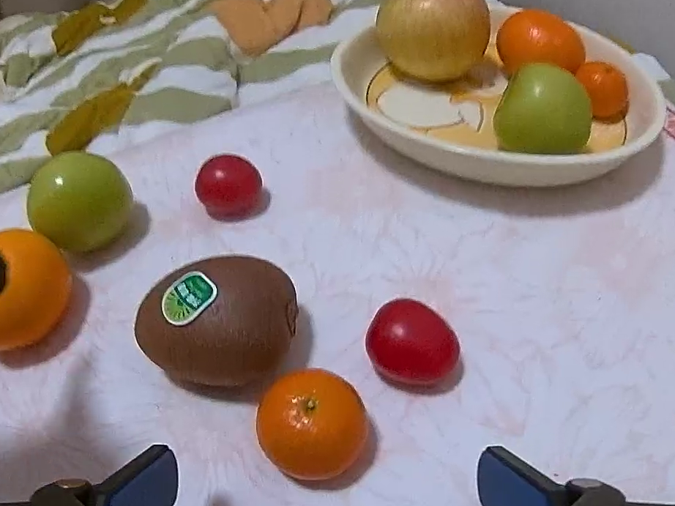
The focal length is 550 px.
the cream bowl or the tomato nearer to camera
The tomato.
Between the yellow apple at (434, 33) and the kiwi at (216, 318), what's the distance in inches?
Roughly 8.7 inches.
Of the kiwi and the yellow apple, which lies nearer to the camera?
The kiwi.
Quick one: is the small mandarin under 3 inches wide?
Yes.
What's the grasp width for the tomato in inches?
Roughly 1.4 inches.
Set the gripper width for the kiwi: how wide is it in inches?
Roughly 2.4 inches.
